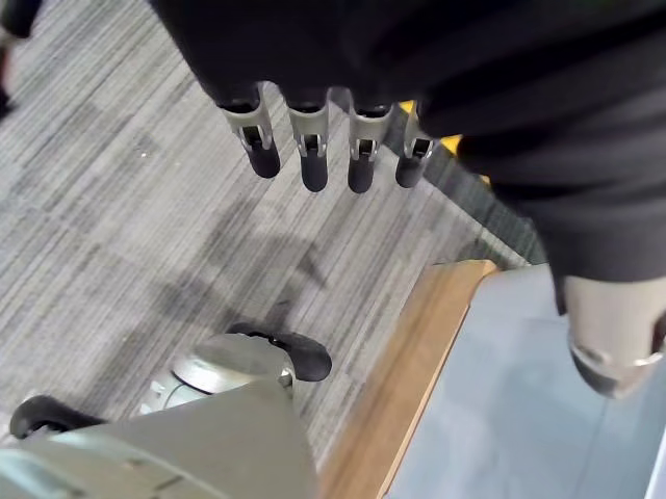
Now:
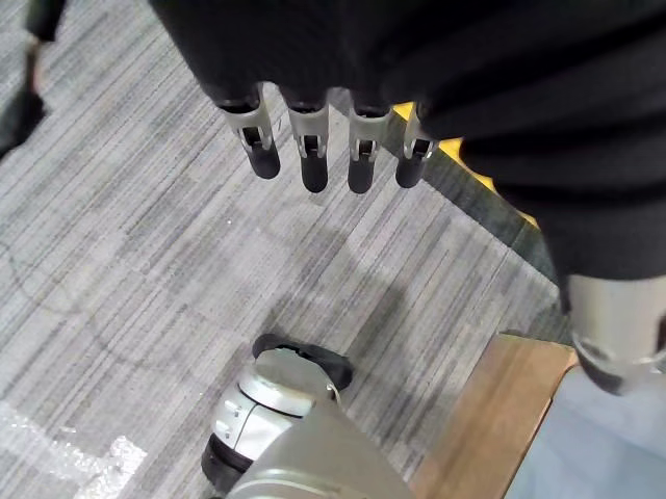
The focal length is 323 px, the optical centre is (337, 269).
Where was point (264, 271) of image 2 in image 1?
[188, 209]
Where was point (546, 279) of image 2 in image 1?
[469, 216]
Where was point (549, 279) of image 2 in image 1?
[472, 216]
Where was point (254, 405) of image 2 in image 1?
moved
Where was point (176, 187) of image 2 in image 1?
[79, 116]
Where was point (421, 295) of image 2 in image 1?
[356, 232]
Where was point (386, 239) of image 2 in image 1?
hidden
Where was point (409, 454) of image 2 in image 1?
[349, 385]
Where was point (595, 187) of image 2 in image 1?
on the gripper
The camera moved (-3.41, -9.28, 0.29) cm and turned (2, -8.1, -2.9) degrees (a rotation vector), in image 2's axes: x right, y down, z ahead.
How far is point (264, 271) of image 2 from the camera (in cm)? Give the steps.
Same point in image 1: (188, 209)
Lens distortion: small
Corrected for the turn = (188, 209) rotated by (-2, 8.1, 2.9) degrees = (244, 217)
Disparity in y = 217 - 271 = -54 px
Pixels from centre = 217 - 269 = -52 px
Depth = (focal length * move down - pixels from centre * move ahead) / disparity = (323 * (-9.28) - (-52) * 0.29) / (-54) = (-2997.44 - (-15.08)) / (-54) = -2982.36 / (-54) = 55.2 cm
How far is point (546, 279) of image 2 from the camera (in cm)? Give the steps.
Same point in image 1: (469, 216)
Lens distortion: small
Corrected for the turn = (469, 216) rotated by (-2, 8.1, 2.9) degrees = (528, 233)
Disparity in y = 233 - 279 = -46 px
Pixels from centre = 233 - 269 = -36 px
Depth = (focal length * move down - pixels from centre * move ahead) / disparity = (323 * (-9.28) - (-36) * 0.29) / (-46) = (-2997.44 - (-10.44)) / (-46) = -2987 / (-46) = 64.9 cm
